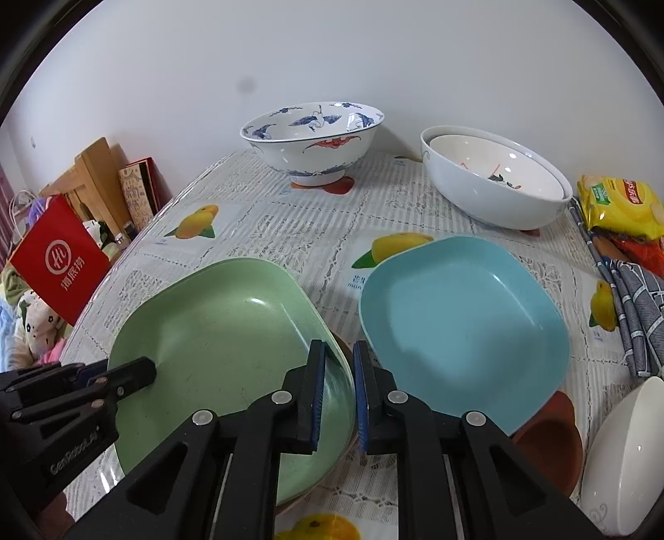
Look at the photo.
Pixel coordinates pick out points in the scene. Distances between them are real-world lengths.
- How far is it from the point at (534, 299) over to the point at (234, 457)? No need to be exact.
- Roughly 208 millimeters in a straight line.
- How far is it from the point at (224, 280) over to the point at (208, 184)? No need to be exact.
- Roughly 262 millimeters in a straight line.
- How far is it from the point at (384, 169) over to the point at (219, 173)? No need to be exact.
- Roughly 259 millimeters in a straight line.
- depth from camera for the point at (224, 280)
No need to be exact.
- The point at (224, 280) sits about 165 millimeters away.
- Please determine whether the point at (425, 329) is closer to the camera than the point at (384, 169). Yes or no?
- yes
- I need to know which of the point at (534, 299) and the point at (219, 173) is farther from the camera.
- The point at (219, 173), by depth.
